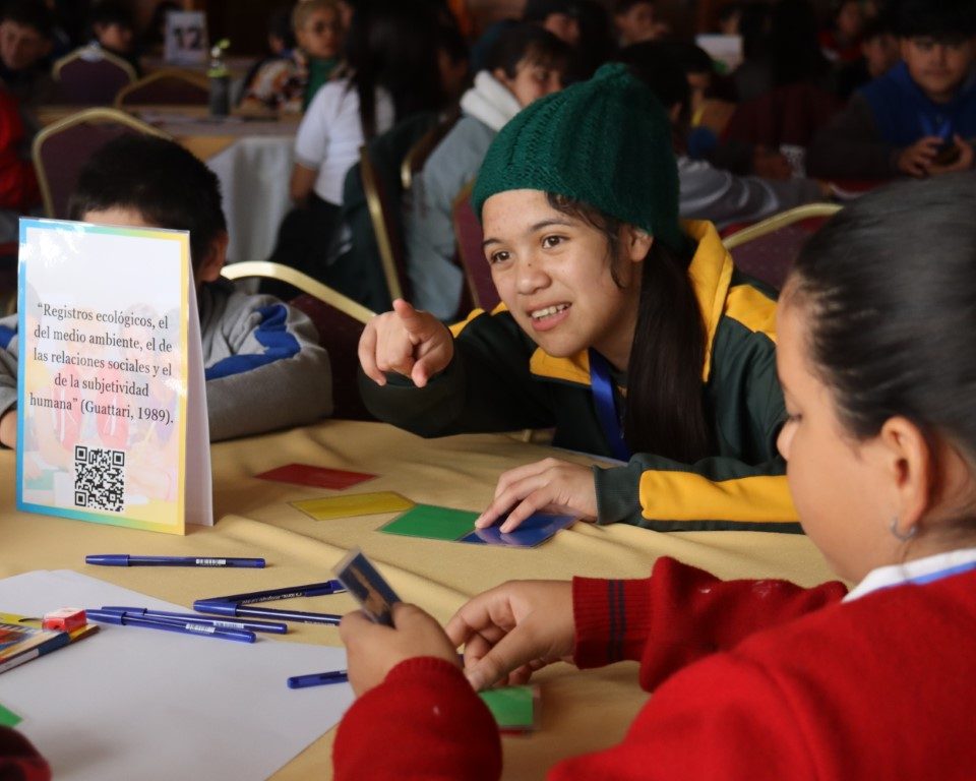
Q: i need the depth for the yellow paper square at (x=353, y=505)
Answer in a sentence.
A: The yellow paper square at (x=353, y=505) appears at a camera distance of 1.72m.
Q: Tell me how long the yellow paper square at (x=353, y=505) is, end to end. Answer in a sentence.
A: The actual length of the yellow paper square at (x=353, y=505) is close to 0.11m.
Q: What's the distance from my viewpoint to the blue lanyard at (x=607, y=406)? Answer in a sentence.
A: The blue lanyard at (x=607, y=406) appears at a camera distance of 2.00m.
